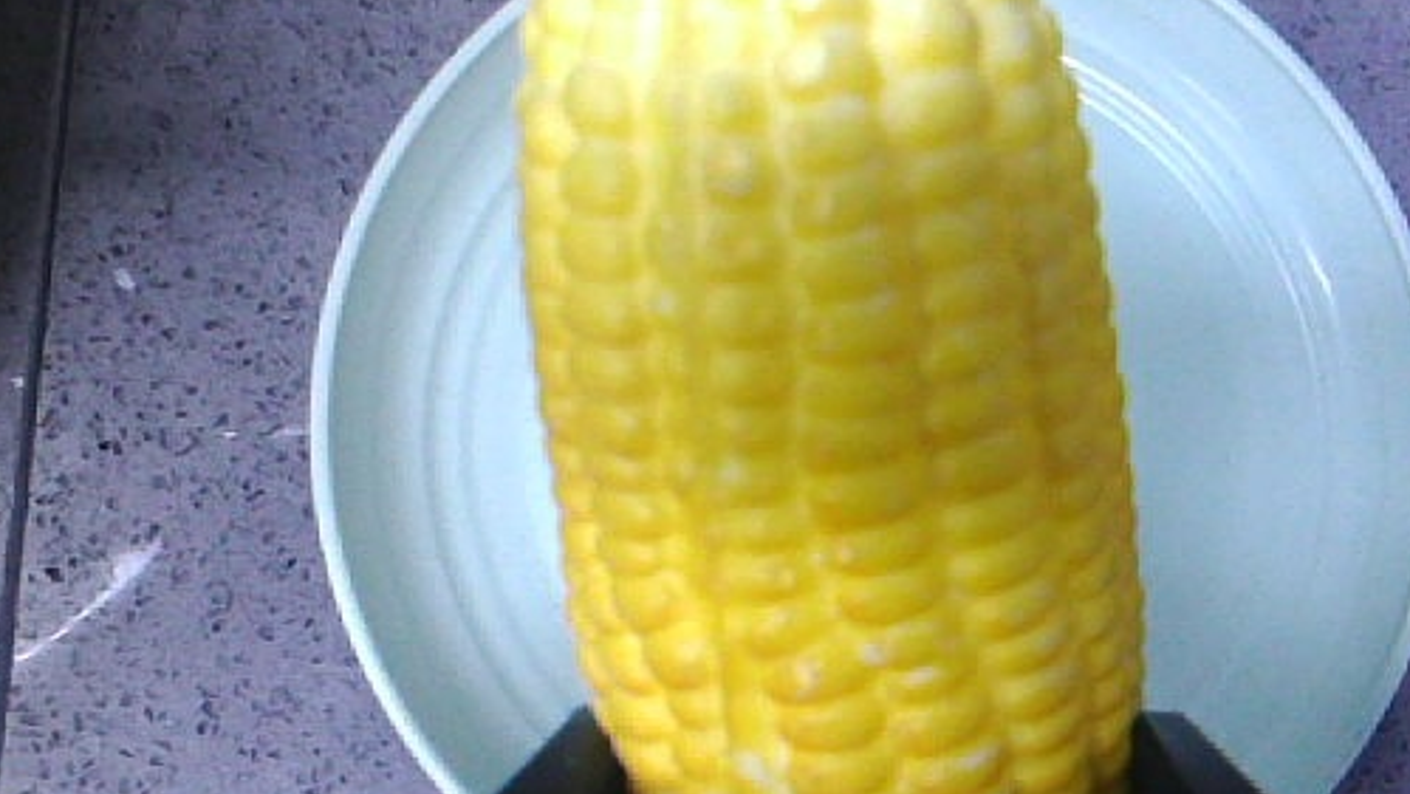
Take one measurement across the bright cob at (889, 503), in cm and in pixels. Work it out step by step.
Real size ~ 4.1 cm
Opposite edges: (566, 536), (1129, 480)
Apparent size = sqrt((1129 - 566)**2 + (536 - 480)**2) = 566 px
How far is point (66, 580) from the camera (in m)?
0.249
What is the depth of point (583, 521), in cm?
9.9
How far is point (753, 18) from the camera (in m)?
0.085
